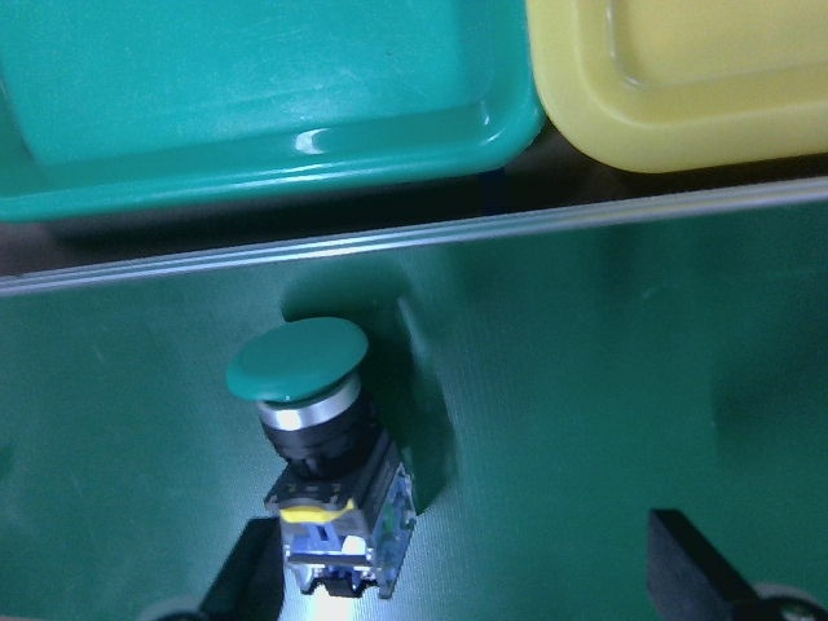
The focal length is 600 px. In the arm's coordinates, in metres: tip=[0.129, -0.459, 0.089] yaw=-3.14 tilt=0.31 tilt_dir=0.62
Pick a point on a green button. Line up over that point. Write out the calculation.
Green button: pixel (289, 365)
Spot straight below the gripper: (475, 479)
Offset right in the image ≈ -0.048 m
Offset up in the image ≈ 0.041 m
Image right, in the arm's axes = (cos(yaw), sin(yaw)) = (cos(-3.14), sin(-3.14)) = (-1.000, -0.002)
Image up, in the arm's axes = (-sin(yaw), cos(yaw)) = (0.002, -1.000)
Move = offset right × image right + offset up × image up = -0.048 × (-1.000, -0.002) + 0.041 × (0.002, -1.000) = (0.048, -0.041) m
New position = tip + move = (0.129, -0.459) + (0.048, -0.041) = (0.177, -0.500) m
Distance to move = √(0.048² + (-0.041)²) = 0.063 m
Already lined up (within 0.02 m)? 0.063 ≥ 0.02, so no
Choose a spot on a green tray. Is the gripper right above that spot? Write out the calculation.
Green tray: pixel (139, 104)
Spot straight below the gripper: (475, 479)
Offset right in the image ≈ -0.149 m
Offset up in the image ≈ 0.114 m
Image right, in the arm's axes = (cos(yaw), sin(yaw)) = (cos(-3.14), sin(-3.14)) = (-1.000, -0.002)
Image up, in the arm's axes = (-sin(yaw), cos(yaw)) = (0.002, -1.000)
Move = offset right × image right + offset up × image up = -0.149 × (-1.000, -0.002) + 0.114 × (0.002, -1.000) = (0.149, -0.114) m
New position = tip + move = (0.129, -0.459) + (0.149, -0.114) = (0.278, -0.573) m
Distance to move = √(0.149² + (-0.114)²) = 0.188 m
Lined up (within 0.02 m)? 0.188 ≥ 0.02, so no
